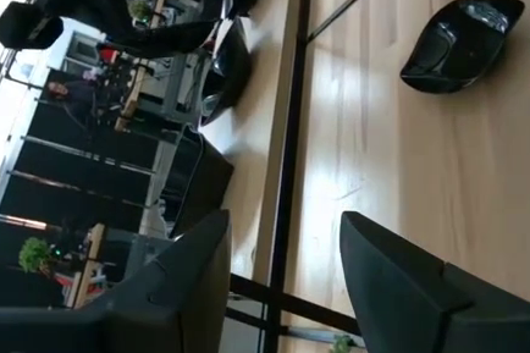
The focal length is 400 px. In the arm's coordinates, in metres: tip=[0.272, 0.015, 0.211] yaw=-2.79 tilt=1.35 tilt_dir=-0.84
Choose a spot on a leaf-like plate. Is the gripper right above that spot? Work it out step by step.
Leaf-like plate: at (462, 39)
Where the gripper would land: right of the image
Error right in the image ≈ 0.028 m (measured in the arm's xy plane; from this camera angle, the point appears left of the landing spot)
Error up in the image ≈ 0.227 m
Image right, in the arm's axes = (cos(yaw), sin(yaw)) = (cos(-2.79), sin(-2.79)) = (-0.939, -0.344)
Image up, in the arm's axes = (-sin(yaw), cos(yaw)) = (0.344, -0.939)
Move = error right × image right + error up × image up = 0.028 × (-0.939, -0.344) + 0.227 × (0.344, -0.939) = (0.052, -0.223) m
Target = tip + move = (0.272, 0.015) + (0.052, -0.223) = (0.324, -0.208) m
Length of the move = √(0.052² + (-0.223)²) = 0.229 m
Lined up (within 0.02 m)? 0.229 ≥ 0.02, so no
